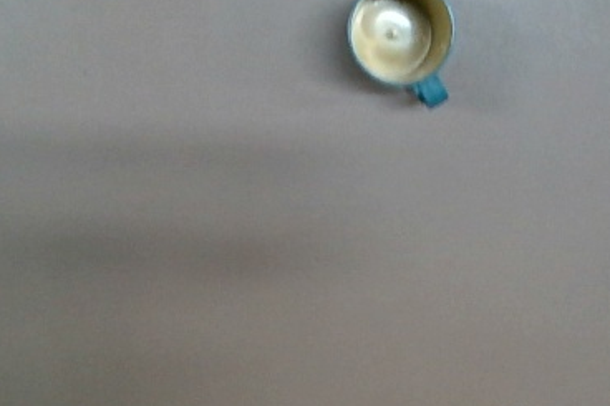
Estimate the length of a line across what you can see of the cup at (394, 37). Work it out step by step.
True size: about 8.7 cm
Edge pixels: (349, 33), (451, 44)
Size in pixels = sqrt((451 - 349)^2 + (44 - 33)^2) = 103 px
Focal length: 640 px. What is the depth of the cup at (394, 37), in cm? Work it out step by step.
Distance = focal length * true size / size in pixels = 640 * 8.7 / 103 = 54.1 cm
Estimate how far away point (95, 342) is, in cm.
62.8
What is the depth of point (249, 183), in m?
0.60
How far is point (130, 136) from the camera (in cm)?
59.0
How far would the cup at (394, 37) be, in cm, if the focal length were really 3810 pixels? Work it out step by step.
Distance = focal length * true size / size in pixels = 3810 * 8.7 / 103 = 321.8 cm
